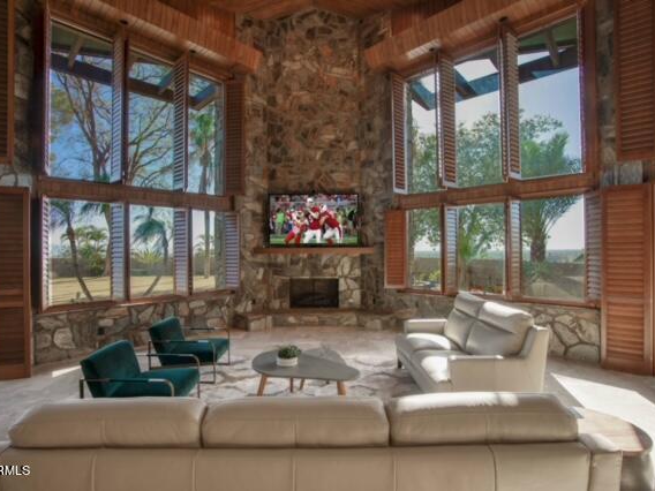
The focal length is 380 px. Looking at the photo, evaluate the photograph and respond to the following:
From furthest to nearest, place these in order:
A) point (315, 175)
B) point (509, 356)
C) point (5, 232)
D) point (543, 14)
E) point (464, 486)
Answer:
point (315, 175) → point (543, 14) → point (5, 232) → point (509, 356) → point (464, 486)

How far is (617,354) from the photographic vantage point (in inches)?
175

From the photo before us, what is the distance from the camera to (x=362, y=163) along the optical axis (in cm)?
726

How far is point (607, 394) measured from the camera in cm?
373

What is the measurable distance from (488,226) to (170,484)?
18.4 ft

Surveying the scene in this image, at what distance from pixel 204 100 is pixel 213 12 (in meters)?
1.47

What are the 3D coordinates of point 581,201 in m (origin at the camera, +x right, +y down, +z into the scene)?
(3.26, -0.57, 4.93)

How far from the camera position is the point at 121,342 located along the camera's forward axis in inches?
122

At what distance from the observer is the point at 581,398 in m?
3.65

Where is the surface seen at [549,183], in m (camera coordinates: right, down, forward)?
(2.96, -0.83, 5.13)

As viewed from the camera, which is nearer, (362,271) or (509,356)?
(509,356)

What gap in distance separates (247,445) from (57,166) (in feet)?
16.7

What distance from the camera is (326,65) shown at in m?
7.28

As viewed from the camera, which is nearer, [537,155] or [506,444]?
[506,444]

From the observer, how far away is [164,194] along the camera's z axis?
586 cm

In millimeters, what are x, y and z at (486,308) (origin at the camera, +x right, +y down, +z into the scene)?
(1571, 623, 3793)

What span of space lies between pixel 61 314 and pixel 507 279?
6.03 m

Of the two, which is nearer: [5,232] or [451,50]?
[5,232]

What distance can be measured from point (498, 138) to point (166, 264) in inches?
218

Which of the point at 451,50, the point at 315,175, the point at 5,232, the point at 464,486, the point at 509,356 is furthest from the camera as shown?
the point at 315,175

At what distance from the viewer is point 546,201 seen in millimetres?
5273

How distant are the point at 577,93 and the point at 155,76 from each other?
607 centimetres

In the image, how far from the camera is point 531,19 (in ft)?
17.2
